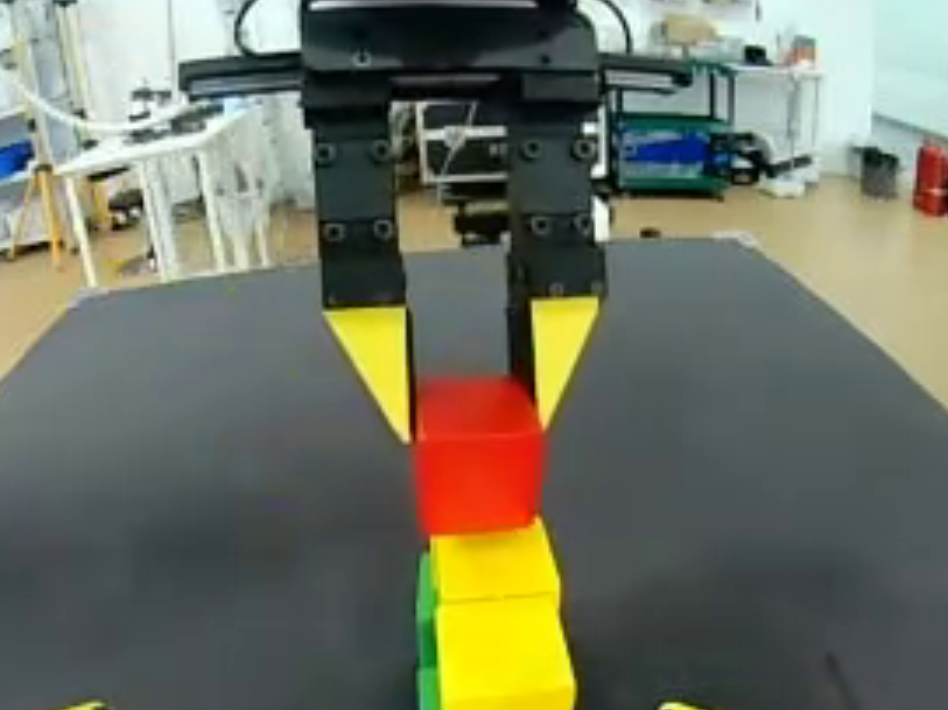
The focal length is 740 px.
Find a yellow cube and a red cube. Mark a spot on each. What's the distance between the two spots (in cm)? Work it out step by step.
Yellow cube: at (501, 648), depth ≈ 16.6 cm
Red cube: at (477, 445), depth ≈ 18.0 cm
Difference across the image ≈ 4.7 cm
Depth difference = 18.0 − 16.6 = 1.4 cm
Total distance = √(difference across the image² + depth difference²) = √(4.7² + 1.4²) = 4.9 cm
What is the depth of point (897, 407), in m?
0.396
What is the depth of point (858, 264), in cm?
268.0
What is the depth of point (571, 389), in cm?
44.3
